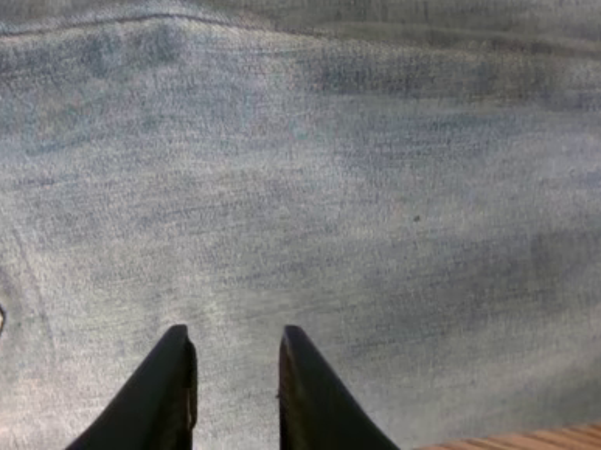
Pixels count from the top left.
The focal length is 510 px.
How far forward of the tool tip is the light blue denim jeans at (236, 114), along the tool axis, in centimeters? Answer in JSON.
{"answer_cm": 9.3}
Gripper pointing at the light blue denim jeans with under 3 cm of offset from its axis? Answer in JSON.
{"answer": true}
